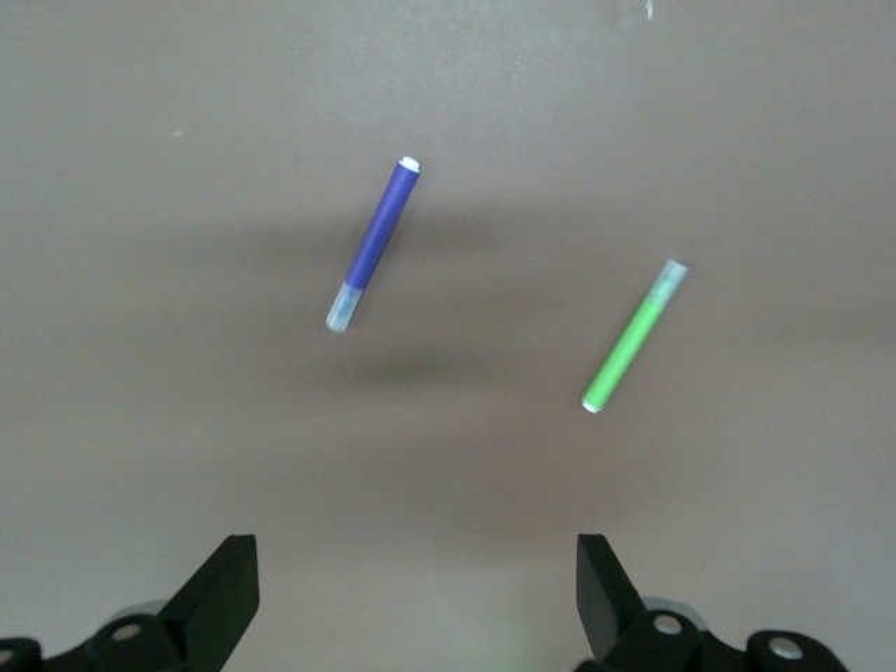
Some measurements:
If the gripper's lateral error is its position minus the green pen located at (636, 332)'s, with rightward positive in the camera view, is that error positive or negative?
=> negative
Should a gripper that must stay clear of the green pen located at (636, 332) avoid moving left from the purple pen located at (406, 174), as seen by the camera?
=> no
